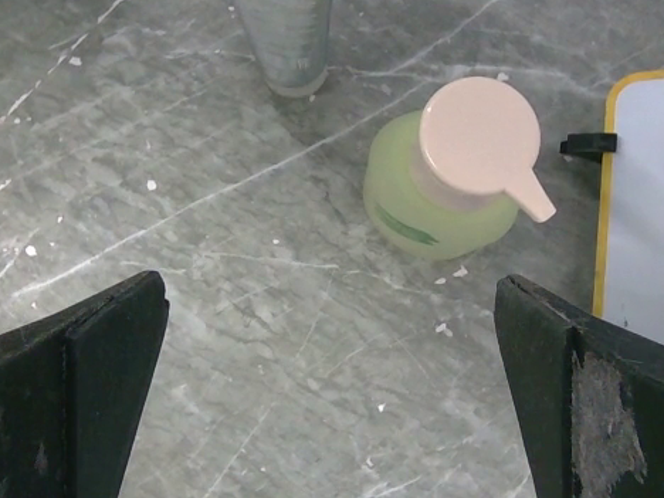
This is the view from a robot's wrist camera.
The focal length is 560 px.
Operator: Tell me whether the yellow-green bottle at x=396, y=203 is closer to the camera than the table at x=314, y=419.
a) No b) Yes
Robot: b) Yes
Operator: what depth is the spot at pixel x=572, y=53 at
a) 65 cm b) 169 cm c) 105 cm d) 40 cm
Robot: d) 40 cm
Operator: The spot at pixel x=353, y=288 is less than 94 cm from camera, true?
a) Yes b) No
Robot: a) Yes
Operator: How far is the table at x=314, y=419 located from the spot at pixel x=328, y=7?
a) 47 cm b) 87 cm c) 26 cm d) 14 cm
Robot: c) 26 cm
